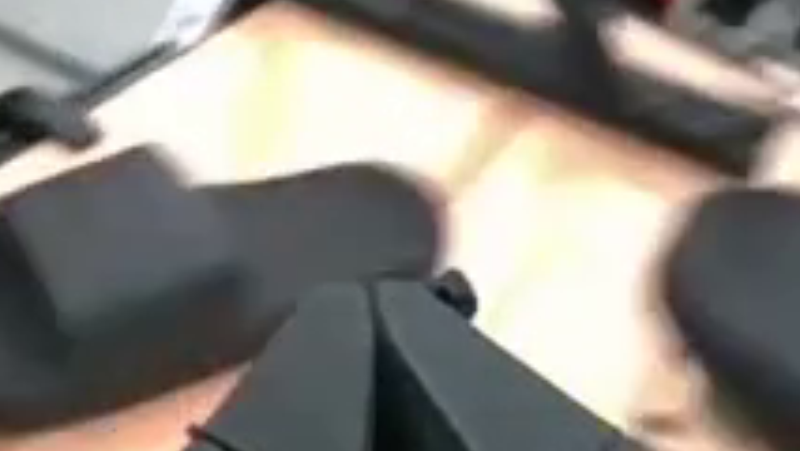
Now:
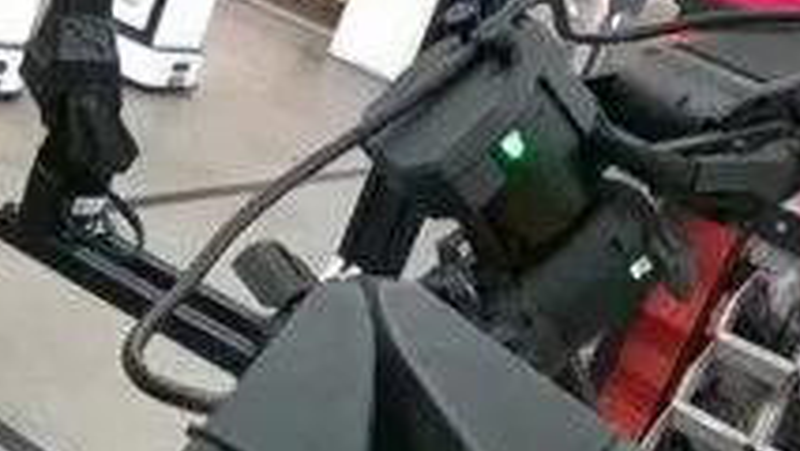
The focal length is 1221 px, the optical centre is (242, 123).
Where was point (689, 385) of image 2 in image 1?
out of view
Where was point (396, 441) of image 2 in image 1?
on the gripper
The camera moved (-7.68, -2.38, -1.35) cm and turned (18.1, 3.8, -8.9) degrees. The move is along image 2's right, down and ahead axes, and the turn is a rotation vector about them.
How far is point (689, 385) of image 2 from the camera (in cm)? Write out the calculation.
Same point in image 1: out of view, so can't triangulate
Depth by eye ≈ 219.9 cm
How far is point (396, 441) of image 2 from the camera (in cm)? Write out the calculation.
Same point in image 1: it moves with the camera, so can't triangulate
Depth by eye ≈ 8.6 cm
